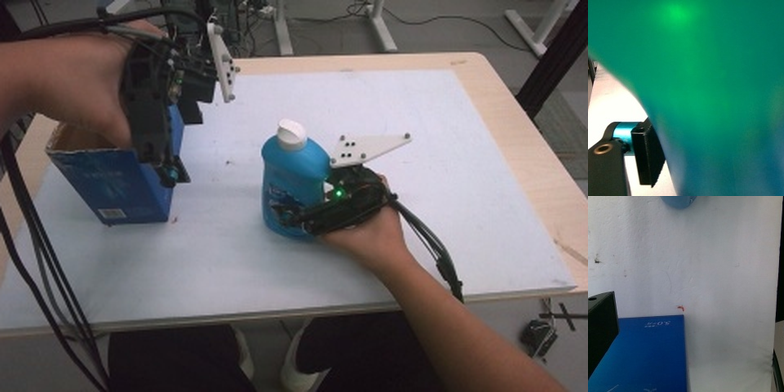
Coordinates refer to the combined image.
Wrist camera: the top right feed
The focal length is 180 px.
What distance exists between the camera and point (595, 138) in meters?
0.21

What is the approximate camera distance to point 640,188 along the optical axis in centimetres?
14.7

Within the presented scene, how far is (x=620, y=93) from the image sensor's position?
0.906ft

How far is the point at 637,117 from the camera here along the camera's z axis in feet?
0.74

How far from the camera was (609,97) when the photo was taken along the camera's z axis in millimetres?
275

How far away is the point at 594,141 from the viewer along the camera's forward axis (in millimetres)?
210

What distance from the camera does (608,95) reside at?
11.07 inches

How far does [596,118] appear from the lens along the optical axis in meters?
0.24
